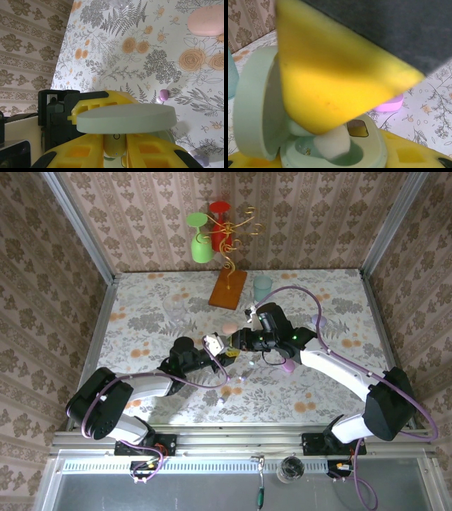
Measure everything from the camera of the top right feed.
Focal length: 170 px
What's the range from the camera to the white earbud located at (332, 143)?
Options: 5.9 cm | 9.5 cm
5.9 cm
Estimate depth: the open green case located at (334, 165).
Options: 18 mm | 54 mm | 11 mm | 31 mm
54 mm
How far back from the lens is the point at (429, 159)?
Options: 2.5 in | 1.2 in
2.5 in
